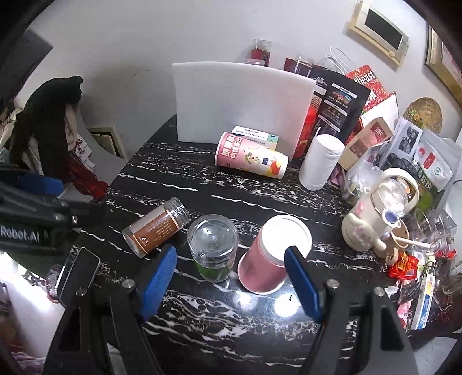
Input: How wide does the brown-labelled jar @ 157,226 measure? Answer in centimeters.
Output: 5.6cm.
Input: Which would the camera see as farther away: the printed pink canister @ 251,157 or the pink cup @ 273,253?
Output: The printed pink canister.
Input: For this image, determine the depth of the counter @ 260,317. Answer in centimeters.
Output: 24.0cm.
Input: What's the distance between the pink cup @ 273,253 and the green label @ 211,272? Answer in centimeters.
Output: 9.1cm.
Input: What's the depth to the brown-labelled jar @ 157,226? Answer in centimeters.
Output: 27.5cm.
